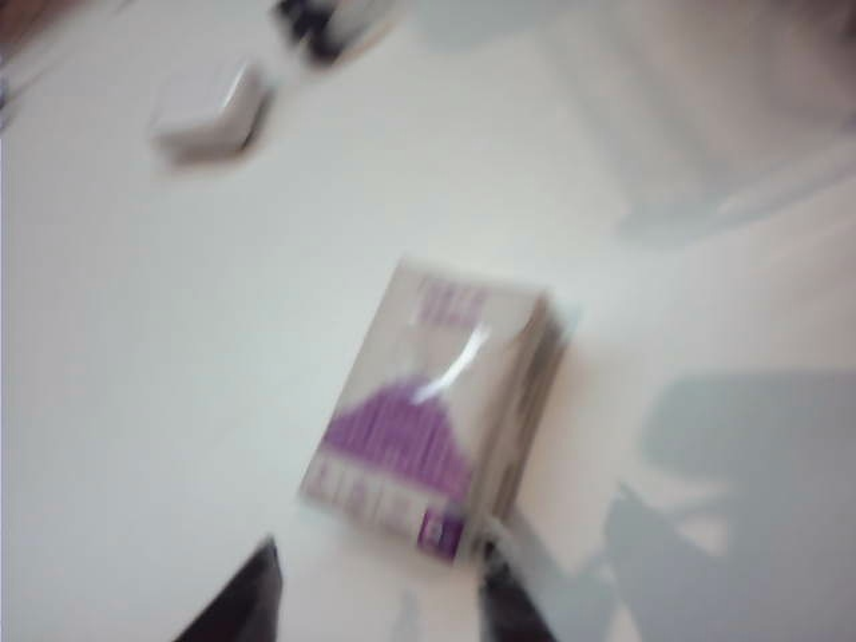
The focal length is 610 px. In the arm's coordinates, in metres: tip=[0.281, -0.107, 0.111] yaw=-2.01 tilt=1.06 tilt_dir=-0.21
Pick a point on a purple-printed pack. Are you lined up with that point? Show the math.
Purple-printed pack: at (420, 455)
Going straight down, the gripper lands at: (523, 612)
Error right in the picture ≈ -0.016 m
Error up in the picture ≈ 0.034 m
Picture right, in the arm's axes = (cos(yaw), sin(yaw)) = (cos(-2.01), sin(-2.01)) = (-0.425, -0.905)
Picture up, in the arm's axes = (-sin(yaw), cos(yaw)) = (0.905, -0.425)
Move = error right × picture right + error up × picture up = -0.016 × (-0.425, -0.905) + 0.034 × (0.905, -0.425) = (0.038, 0.000) m
Goal = tip + move = (0.281, -0.107) + (0.038, 0.000) = (0.319, -0.107) m
Distance to move = √(0.038² + 0.000²) = 0.038 m
Lined up (within 0.02 m)? 0.038 ≥ 0.02, so no
